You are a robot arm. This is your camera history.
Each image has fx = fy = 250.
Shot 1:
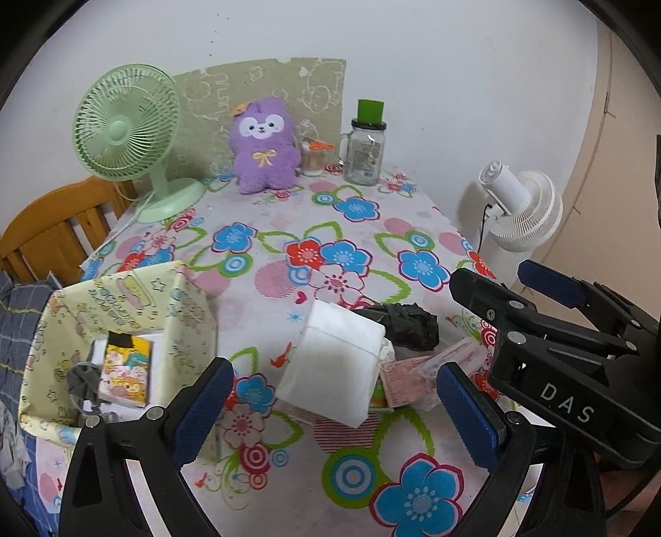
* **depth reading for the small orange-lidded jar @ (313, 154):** 20 in
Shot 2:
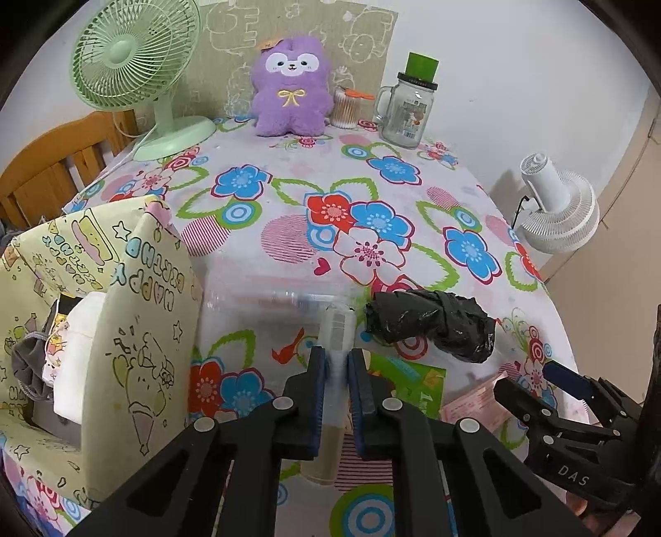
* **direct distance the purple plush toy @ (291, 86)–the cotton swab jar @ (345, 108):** 5 in
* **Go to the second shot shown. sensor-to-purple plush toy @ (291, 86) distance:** 12 in
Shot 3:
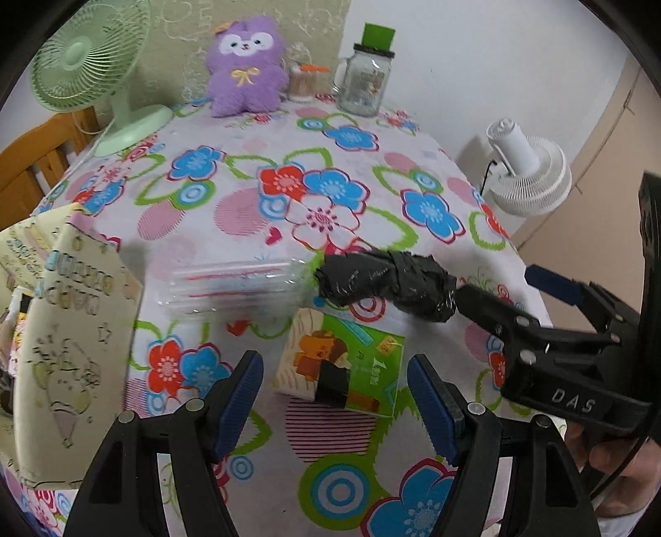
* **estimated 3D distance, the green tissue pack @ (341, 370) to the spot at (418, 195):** 9 in
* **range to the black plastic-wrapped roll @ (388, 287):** 6 in
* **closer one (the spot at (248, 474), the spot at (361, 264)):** the spot at (248, 474)
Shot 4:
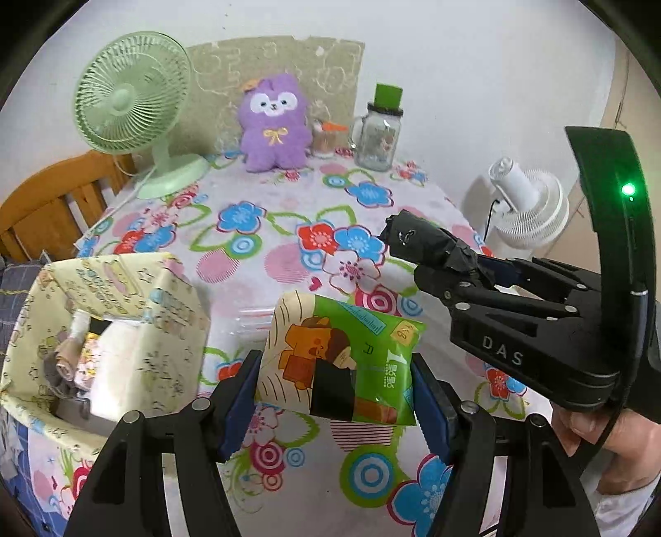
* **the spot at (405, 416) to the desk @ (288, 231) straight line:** 11 in
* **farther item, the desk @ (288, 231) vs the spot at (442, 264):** the desk @ (288, 231)
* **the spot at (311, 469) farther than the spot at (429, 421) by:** 3 in
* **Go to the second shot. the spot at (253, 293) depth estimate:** 8 in
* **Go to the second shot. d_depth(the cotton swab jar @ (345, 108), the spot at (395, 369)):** 9 in
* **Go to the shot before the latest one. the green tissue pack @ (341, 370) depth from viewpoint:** 6 in
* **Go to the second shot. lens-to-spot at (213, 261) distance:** 8 in
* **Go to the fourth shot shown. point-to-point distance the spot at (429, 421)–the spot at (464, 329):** 2 in
